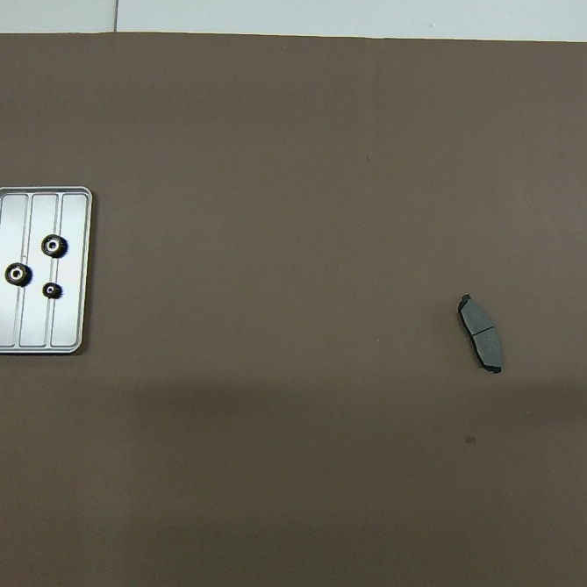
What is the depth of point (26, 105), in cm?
91.1
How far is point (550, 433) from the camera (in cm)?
85.2
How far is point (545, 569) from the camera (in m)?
0.826
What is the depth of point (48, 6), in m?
0.935
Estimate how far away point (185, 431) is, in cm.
84.9
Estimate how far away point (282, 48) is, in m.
0.927
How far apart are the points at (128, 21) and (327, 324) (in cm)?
56.2
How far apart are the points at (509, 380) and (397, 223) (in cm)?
27.9
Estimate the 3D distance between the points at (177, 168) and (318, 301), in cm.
29.0
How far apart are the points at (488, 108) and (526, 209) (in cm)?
16.8
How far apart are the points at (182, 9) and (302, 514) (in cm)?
77.9
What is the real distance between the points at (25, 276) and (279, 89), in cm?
46.1
